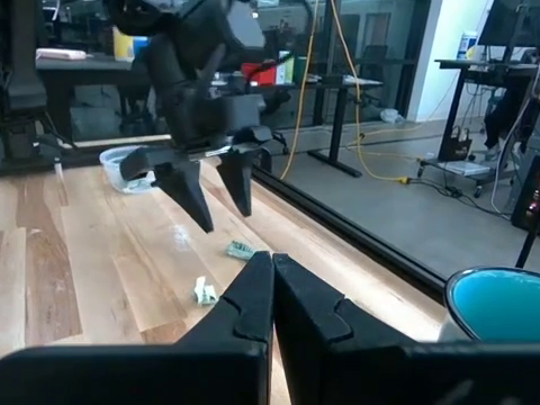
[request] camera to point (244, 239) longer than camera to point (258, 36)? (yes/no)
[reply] Yes
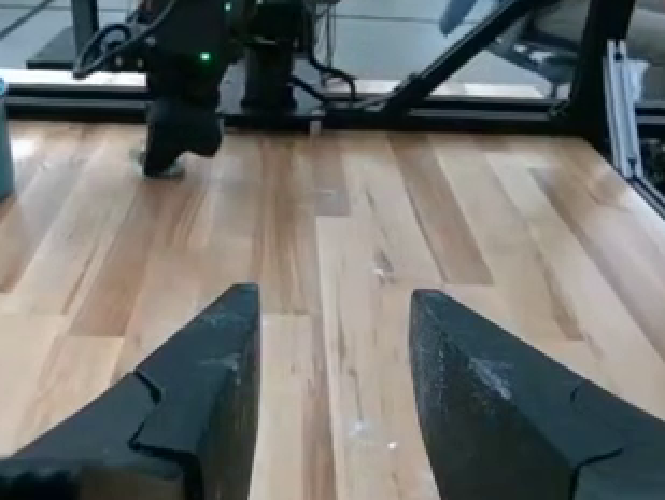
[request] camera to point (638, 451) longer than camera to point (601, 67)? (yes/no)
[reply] No
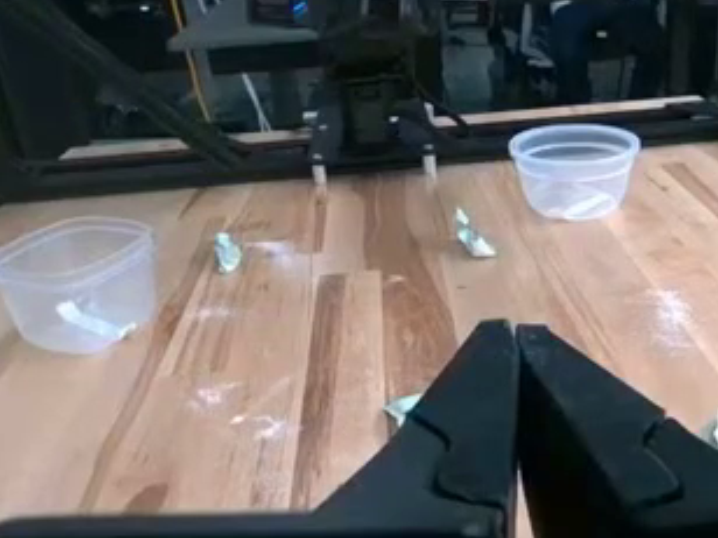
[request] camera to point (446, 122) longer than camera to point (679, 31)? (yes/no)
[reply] No
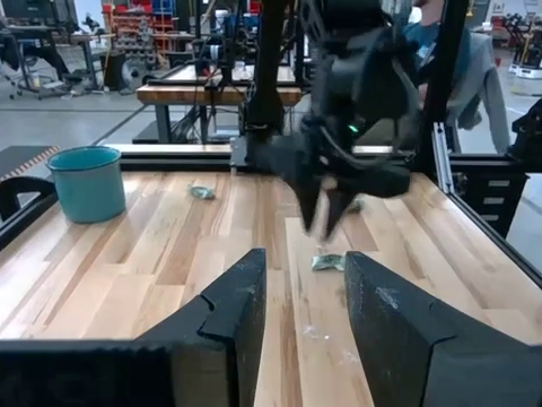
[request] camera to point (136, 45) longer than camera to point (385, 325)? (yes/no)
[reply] Yes
